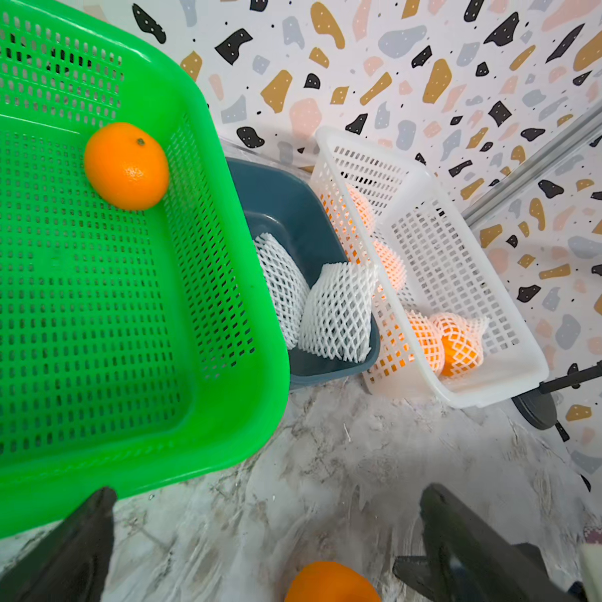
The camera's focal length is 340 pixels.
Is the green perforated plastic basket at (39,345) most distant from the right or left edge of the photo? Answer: right
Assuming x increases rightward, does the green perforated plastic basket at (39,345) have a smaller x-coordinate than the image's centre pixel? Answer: yes
